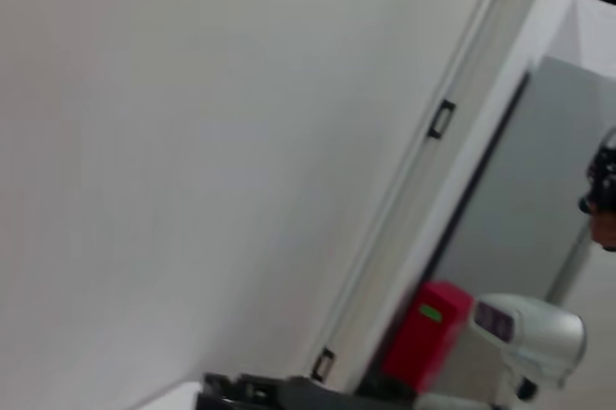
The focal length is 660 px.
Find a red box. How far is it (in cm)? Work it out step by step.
Position in the image: (427, 328)
Opposite edges: (400, 382), (453, 284)
Size in the image = sqrt((453 - 400)^2 + (382 - 284)^2) = 111 px
Actual size: about 44.9 cm
Distance from the camera = focal length * actual size / size in the image = 660 * 44.9 / 111 = 267.0 cm
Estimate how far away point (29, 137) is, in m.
0.37
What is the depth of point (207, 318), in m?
0.74
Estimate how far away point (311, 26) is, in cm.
62.4
